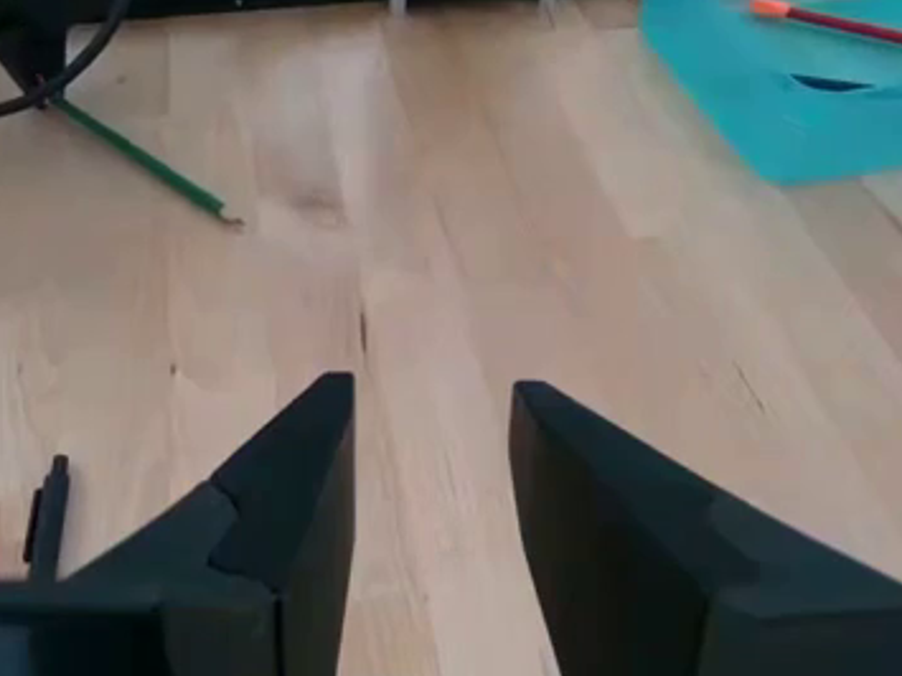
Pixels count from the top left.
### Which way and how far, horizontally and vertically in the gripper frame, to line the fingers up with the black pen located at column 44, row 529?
Left 12.9 centimeters and down 14.4 centimeters

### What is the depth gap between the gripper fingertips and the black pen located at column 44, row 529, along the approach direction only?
16.8 centimeters

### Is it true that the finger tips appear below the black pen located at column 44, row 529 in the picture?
No

